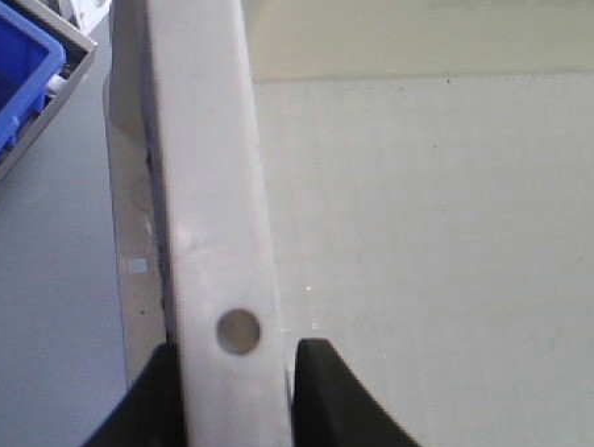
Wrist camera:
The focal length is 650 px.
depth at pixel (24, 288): 1.041 m.
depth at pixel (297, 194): 0.334 m.
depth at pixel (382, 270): 0.315 m.
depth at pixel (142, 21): 0.108 m.
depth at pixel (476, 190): 0.341 m.
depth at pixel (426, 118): 0.339 m.
